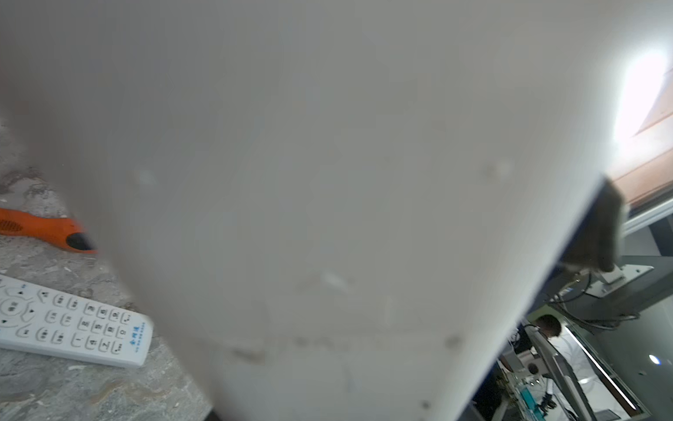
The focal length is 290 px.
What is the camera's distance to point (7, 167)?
30.0cm

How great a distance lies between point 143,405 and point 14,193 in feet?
0.776

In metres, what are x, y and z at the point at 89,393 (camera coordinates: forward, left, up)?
(0.259, 0.222, -0.153)

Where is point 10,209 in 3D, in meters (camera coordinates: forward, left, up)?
(0.285, 0.316, 0.001)

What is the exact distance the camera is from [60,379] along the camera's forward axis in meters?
0.249

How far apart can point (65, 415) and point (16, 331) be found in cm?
7.6

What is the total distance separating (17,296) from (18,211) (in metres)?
0.079

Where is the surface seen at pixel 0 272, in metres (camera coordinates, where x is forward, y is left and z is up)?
(0.254, 0.292, -0.050)

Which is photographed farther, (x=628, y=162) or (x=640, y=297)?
(x=628, y=162)

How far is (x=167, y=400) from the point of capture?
30.8 cm

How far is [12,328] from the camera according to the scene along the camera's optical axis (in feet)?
0.746

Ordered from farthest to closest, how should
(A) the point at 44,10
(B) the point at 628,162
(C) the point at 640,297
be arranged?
1. (B) the point at 628,162
2. (C) the point at 640,297
3. (A) the point at 44,10

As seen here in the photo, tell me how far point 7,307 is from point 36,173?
0.157 m

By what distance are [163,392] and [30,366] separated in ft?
0.382

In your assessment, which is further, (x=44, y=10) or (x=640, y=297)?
(x=640, y=297)

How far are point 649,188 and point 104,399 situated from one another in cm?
99.4

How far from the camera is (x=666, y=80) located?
1.915 feet

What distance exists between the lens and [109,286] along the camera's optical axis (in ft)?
1.055

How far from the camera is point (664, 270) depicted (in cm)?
56.7

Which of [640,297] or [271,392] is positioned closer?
[271,392]

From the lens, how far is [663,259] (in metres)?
0.599

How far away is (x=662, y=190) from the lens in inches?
24.63

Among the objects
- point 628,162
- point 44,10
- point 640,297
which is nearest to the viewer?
point 44,10
